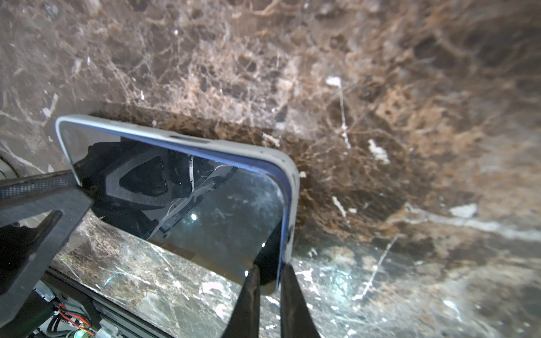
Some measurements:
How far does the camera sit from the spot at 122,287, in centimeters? Approximately 21 centimeters.
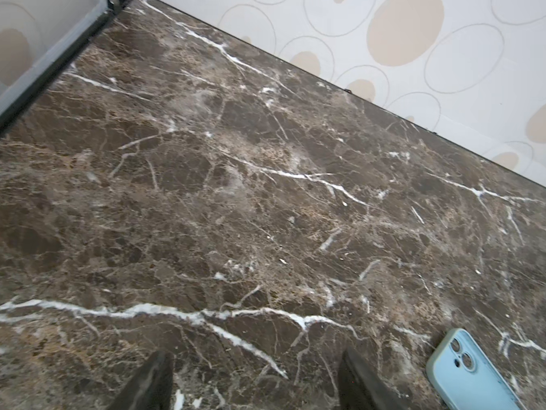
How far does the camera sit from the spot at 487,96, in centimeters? Approximately 50 centimeters.
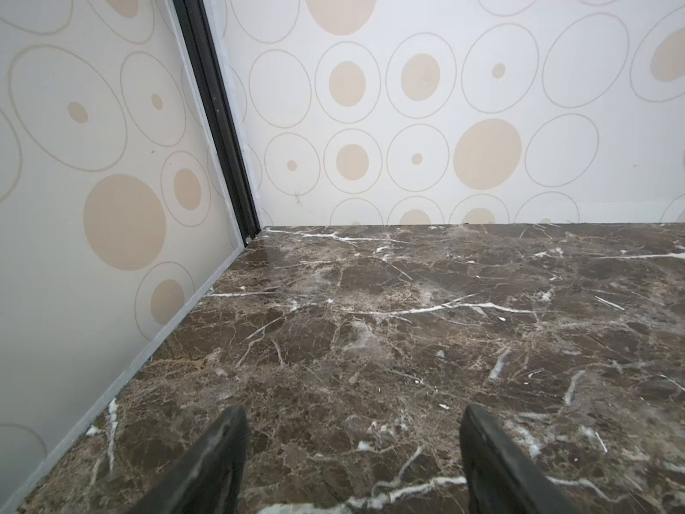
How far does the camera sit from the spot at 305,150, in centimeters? Approximately 51 centimeters.
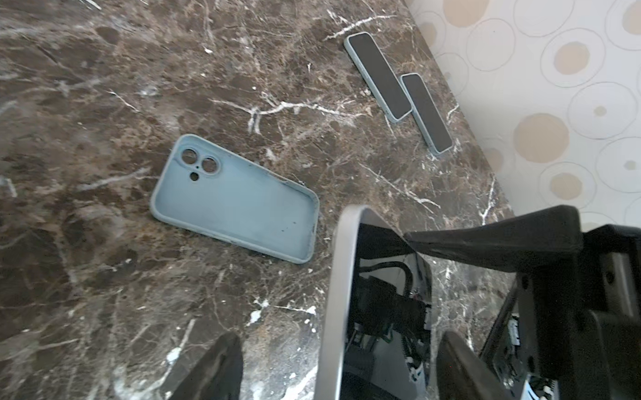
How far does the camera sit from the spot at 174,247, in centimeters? Approximately 25 centimeters.
